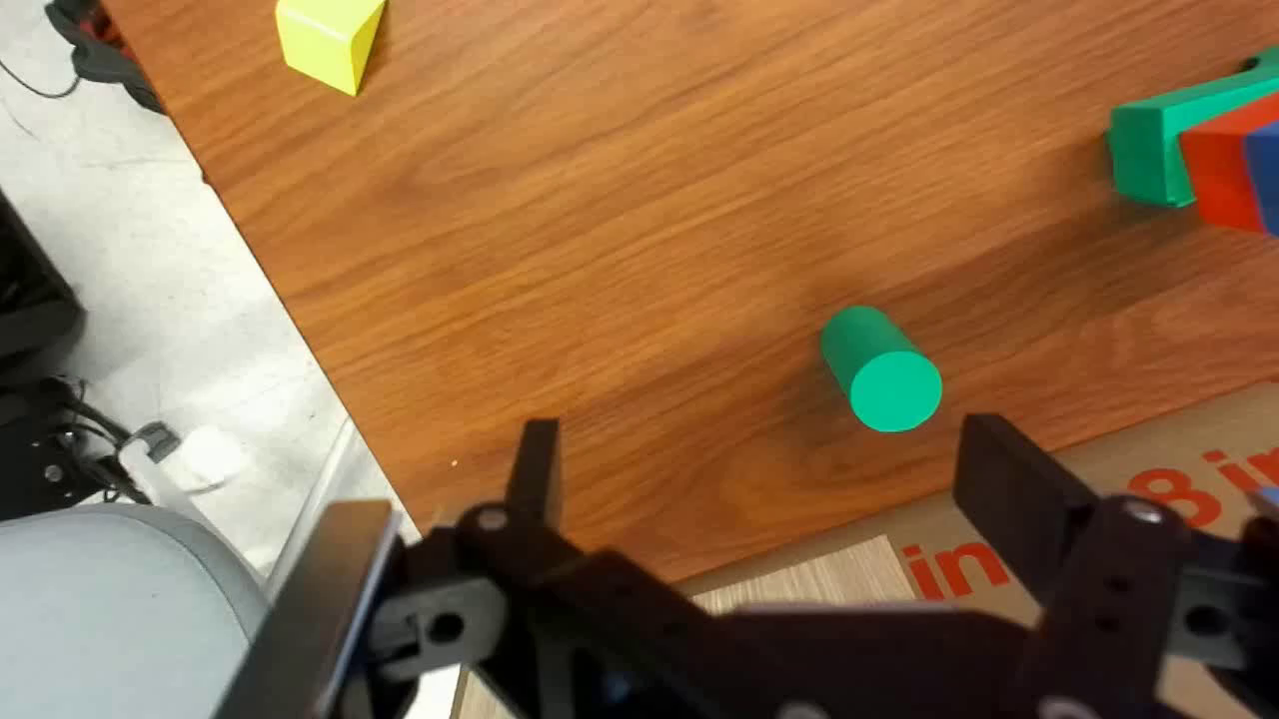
| the green cylinder width | 29 millimeters |
| the green block at (1147, 123) camera distance | 222 millimeters |
| 3D distance between the green block at (1147, 123) and the green cylinder at (885, 372) | 107 millimeters |
| camera depth of the green cylinder | 252 millimeters |
